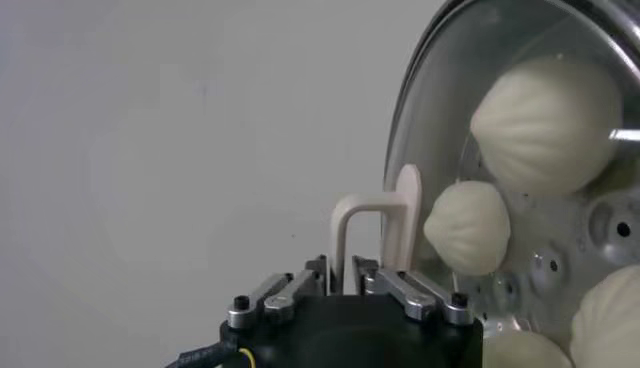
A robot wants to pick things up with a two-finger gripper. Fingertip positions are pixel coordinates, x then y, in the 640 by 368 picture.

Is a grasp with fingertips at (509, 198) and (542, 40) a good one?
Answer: Yes

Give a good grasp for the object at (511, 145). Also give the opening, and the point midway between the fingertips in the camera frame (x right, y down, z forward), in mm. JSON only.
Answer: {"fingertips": [[512, 198], [537, 43]], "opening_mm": 88, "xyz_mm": [118, -36, 189]}

